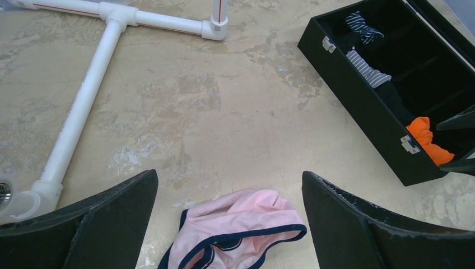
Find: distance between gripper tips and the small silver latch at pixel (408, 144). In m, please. 0.369
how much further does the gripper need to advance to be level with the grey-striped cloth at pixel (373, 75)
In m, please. 0.304
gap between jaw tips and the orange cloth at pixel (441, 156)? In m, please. 0.428
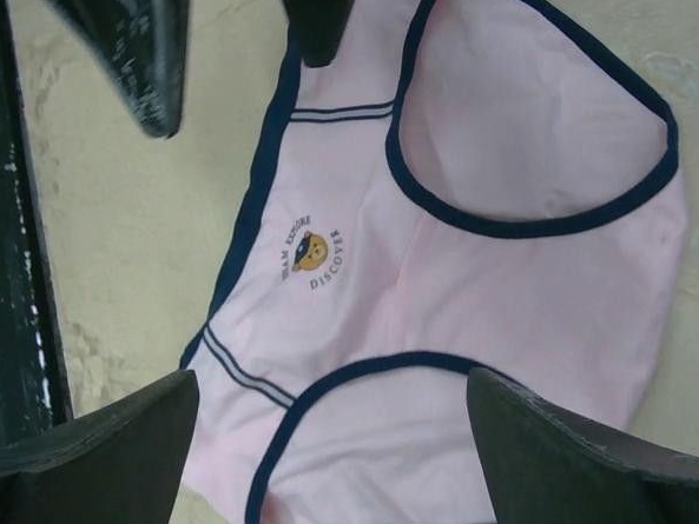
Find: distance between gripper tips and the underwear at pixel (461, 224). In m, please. 0.125
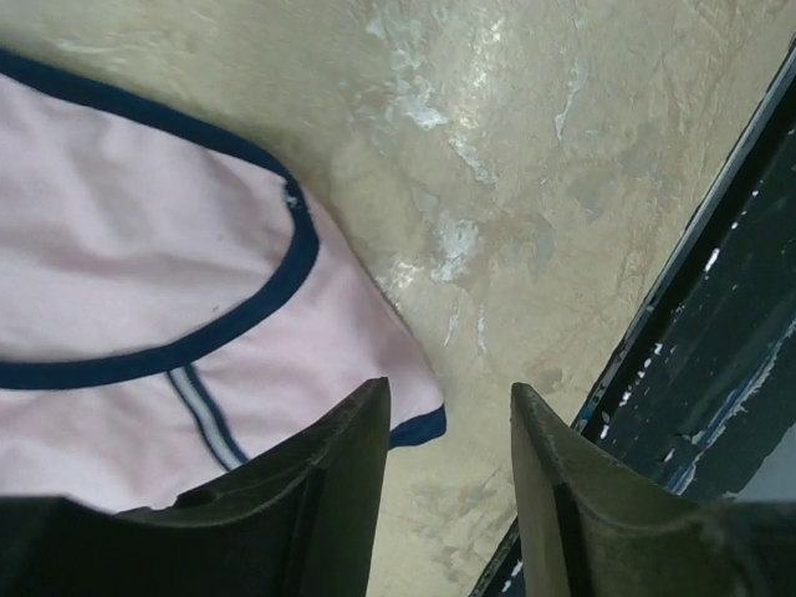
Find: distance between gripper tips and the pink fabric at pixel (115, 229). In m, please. 0.103
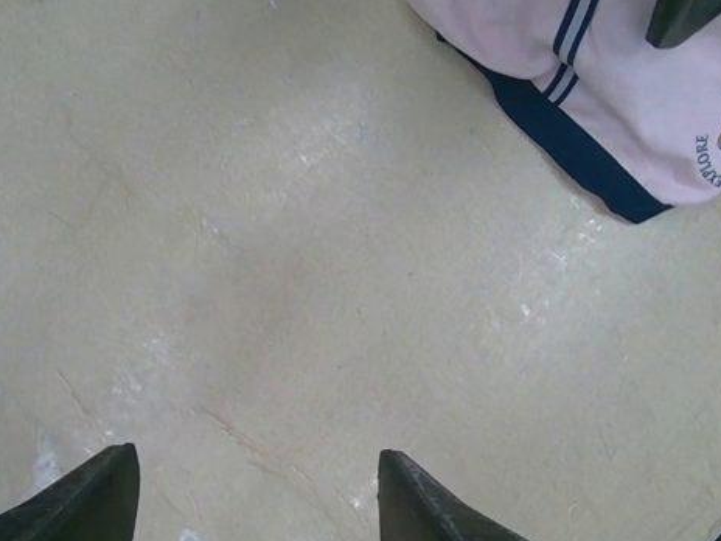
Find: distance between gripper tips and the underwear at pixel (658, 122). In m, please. 0.200
